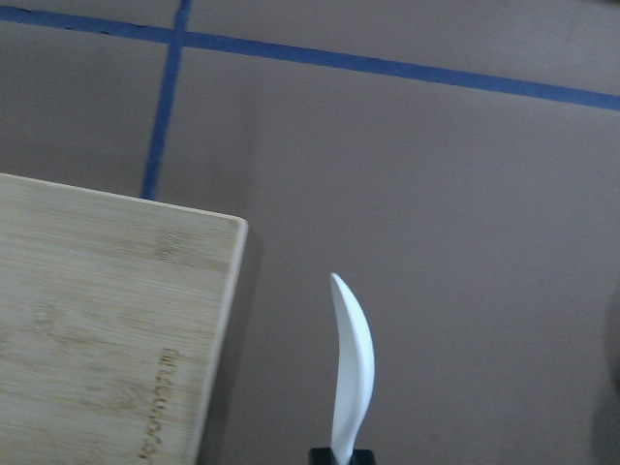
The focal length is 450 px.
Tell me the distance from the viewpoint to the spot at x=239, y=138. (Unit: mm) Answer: 294 millimetres.
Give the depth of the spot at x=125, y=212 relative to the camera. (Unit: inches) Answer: 10.9 inches.
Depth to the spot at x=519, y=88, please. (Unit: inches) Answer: 11.7 inches.
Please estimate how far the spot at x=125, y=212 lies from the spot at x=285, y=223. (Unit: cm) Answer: 9.9 centimetres.
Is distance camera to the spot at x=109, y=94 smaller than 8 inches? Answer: Nope.
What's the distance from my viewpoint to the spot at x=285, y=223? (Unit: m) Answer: 0.293 metres.
